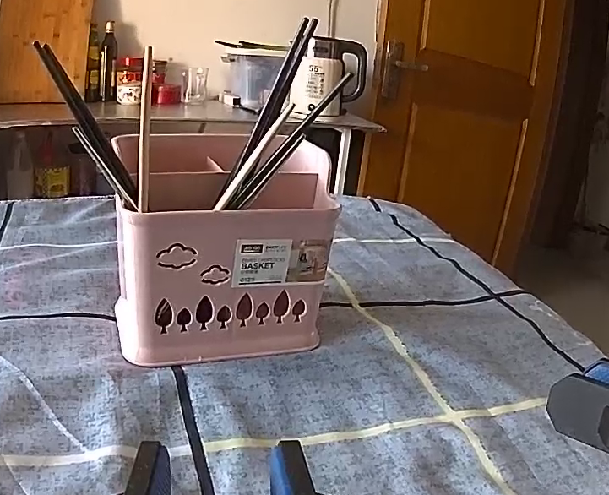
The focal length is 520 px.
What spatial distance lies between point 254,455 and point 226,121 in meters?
1.160

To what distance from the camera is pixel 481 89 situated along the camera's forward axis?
66.06 inches

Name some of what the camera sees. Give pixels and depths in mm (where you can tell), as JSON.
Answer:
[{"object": "pink utensil basket", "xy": [221, 280], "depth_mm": 340}, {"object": "wooden door", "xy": [468, 10], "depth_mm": 1545}, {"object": "kettle", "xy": [337, 78]}, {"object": "cutting board", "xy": [41, 30], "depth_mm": 1395}]

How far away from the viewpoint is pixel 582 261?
311.9cm

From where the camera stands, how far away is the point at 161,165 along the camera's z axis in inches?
14.89

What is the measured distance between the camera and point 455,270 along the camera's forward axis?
22.22 inches

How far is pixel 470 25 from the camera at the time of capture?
1568 mm

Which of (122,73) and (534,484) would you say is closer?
(534,484)

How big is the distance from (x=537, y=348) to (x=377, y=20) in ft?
4.410

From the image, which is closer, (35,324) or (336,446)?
(336,446)

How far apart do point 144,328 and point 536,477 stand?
276 millimetres

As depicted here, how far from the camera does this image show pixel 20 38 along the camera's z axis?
138.1 centimetres

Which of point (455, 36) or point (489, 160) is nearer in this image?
point (455, 36)

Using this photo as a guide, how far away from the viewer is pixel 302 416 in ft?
1.024

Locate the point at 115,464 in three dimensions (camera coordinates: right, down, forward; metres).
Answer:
(-0.099, 0.114, 0.244)

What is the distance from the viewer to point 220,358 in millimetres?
360

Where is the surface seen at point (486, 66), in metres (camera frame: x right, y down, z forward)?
(0.638, -0.634, 1.648)

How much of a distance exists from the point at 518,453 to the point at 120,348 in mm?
286
